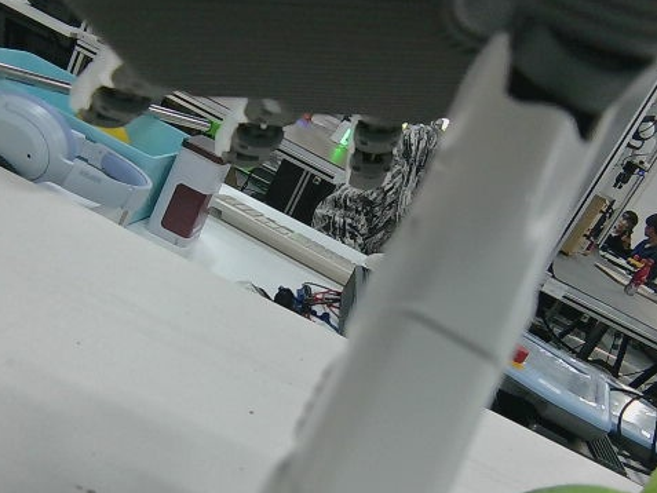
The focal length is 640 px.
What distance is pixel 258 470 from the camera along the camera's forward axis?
1.141 feet

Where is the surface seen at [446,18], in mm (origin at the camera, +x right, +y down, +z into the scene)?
(16, -30, 85)

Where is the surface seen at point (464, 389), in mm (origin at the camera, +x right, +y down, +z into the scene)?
(15, 15, 69)

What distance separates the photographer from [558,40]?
2.75 inches

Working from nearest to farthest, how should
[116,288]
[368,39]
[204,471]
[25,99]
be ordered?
1. [368,39]
2. [204,471]
3. [116,288]
4. [25,99]

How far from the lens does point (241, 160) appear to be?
0.691 ft

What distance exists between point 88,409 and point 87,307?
0.11 metres

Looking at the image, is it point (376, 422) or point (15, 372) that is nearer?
point (376, 422)

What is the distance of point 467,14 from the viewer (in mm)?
78

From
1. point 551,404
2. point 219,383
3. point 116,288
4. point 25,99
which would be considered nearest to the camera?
point 219,383

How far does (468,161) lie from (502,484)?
1.490 feet

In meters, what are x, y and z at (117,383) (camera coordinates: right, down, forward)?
(-0.121, 0.079, 0.360)

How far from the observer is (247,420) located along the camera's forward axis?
1.269 feet

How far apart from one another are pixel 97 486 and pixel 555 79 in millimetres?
278

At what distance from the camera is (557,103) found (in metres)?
0.07

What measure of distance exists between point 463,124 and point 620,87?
0.02 m

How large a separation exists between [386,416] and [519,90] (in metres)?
0.04

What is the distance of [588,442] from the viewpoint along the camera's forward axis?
0.69 m

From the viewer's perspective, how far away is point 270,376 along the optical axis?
0.45m

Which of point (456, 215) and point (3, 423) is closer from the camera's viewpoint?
point (456, 215)

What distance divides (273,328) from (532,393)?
31.6 centimetres

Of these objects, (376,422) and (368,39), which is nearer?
(376,422)

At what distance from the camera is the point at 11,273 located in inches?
16.28
